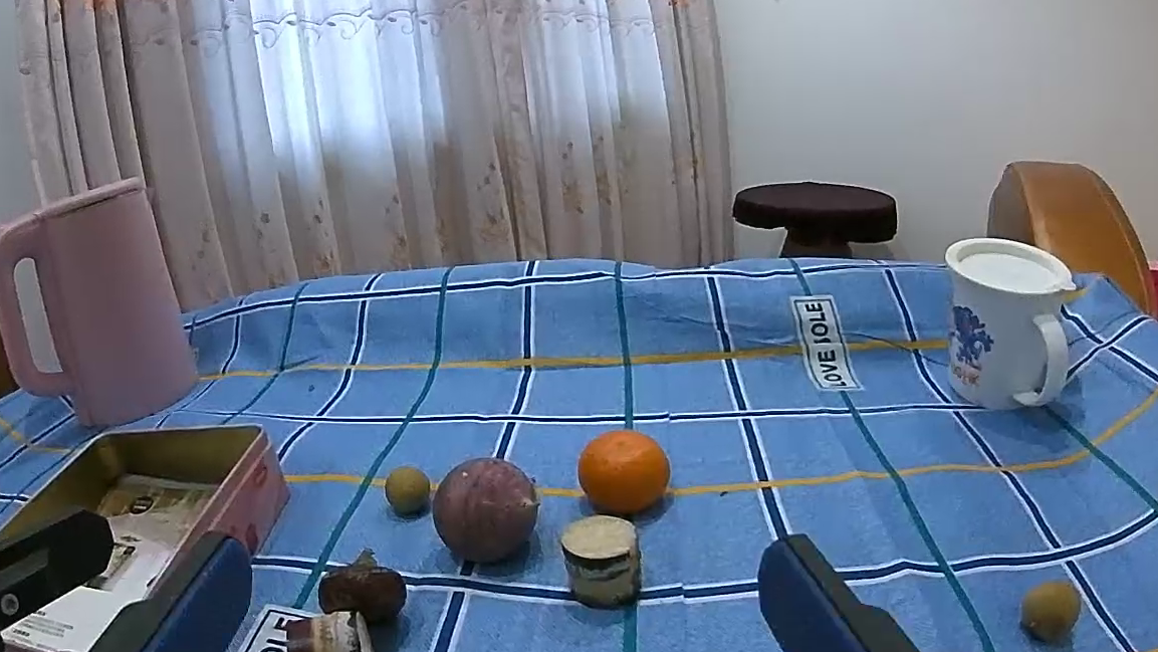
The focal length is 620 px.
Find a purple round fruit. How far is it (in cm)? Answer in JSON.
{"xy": [486, 504], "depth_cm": 27.4}
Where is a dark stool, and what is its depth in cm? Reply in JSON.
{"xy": [822, 214], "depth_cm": 180.2}
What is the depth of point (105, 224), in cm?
45.4
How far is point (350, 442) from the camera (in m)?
0.412
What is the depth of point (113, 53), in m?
0.868
